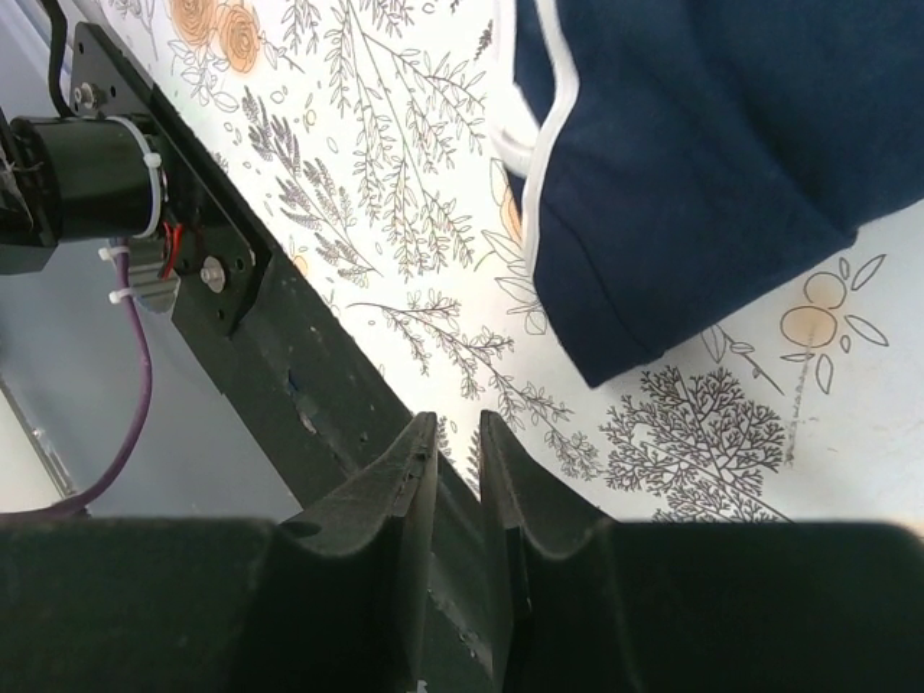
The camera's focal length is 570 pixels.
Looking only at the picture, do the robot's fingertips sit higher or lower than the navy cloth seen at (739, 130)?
lower

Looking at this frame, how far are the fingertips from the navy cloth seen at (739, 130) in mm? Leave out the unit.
98

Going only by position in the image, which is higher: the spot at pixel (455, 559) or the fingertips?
the fingertips

